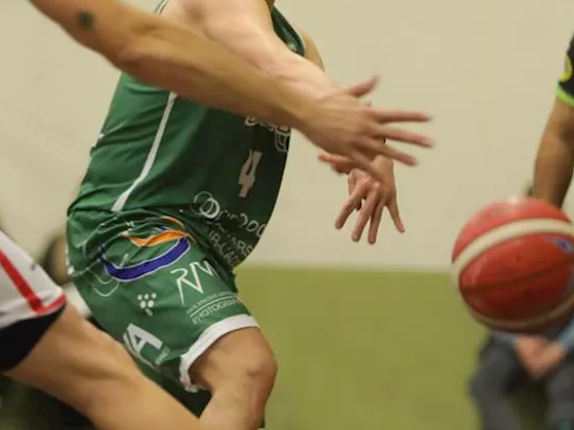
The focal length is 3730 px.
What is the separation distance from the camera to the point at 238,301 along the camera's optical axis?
9692mm

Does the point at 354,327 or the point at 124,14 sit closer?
the point at 124,14

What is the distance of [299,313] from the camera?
2474cm

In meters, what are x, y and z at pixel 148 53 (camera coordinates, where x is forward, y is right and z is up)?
(6.38, -0.24, 0.28)

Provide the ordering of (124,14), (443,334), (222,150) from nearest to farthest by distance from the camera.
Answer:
(124,14) < (222,150) < (443,334)

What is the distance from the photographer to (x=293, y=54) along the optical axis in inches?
340

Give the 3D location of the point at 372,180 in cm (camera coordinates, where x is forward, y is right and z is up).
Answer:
(936, 21, 9)

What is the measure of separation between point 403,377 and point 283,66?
1610 centimetres

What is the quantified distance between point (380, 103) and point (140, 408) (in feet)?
59.9

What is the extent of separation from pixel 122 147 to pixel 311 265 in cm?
1495

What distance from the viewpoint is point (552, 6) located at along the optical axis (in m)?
24.8

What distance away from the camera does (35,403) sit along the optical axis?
2452cm

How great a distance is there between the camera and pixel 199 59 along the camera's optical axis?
649 centimetres

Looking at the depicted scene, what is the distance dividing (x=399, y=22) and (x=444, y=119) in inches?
29.2

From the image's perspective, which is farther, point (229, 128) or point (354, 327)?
point (354, 327)

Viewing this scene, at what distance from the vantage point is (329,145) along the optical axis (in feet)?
23.2

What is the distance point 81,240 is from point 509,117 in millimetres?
14812

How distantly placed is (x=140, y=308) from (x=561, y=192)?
329 centimetres

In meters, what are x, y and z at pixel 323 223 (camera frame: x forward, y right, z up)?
(25.04, 0.25, -0.06)

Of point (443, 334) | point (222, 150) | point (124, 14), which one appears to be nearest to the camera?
point (124, 14)

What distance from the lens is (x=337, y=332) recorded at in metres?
24.7

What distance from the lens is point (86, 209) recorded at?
10078mm

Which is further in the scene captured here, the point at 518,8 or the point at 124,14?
the point at 518,8
